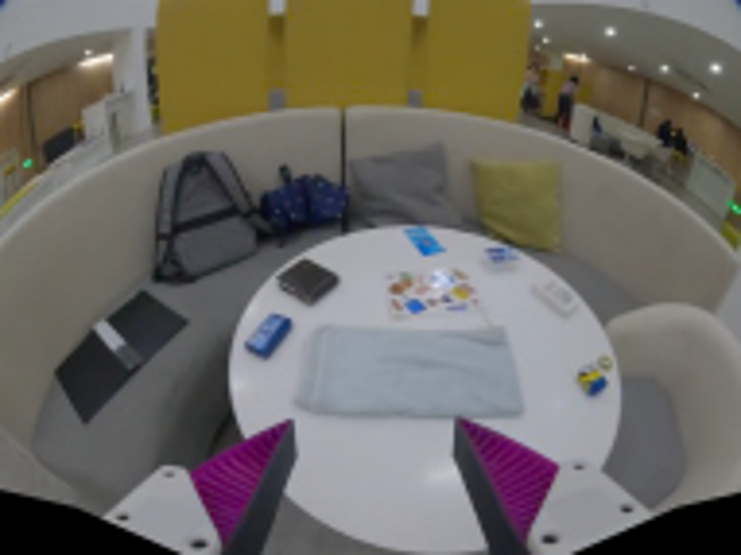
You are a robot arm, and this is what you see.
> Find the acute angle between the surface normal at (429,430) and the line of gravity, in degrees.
0
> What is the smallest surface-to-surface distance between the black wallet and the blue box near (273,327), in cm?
7.0
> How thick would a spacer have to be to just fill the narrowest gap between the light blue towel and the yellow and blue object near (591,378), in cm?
13.9
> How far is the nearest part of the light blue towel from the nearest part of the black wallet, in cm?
7.6
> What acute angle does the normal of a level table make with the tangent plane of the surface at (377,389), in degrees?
89
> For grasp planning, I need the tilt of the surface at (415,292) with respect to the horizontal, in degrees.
0
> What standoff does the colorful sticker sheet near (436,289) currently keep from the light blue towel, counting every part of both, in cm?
5.8
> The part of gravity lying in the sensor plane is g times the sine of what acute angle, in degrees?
50
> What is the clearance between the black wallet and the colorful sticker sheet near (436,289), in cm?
11.4
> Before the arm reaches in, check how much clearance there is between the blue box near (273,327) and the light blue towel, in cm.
4.2
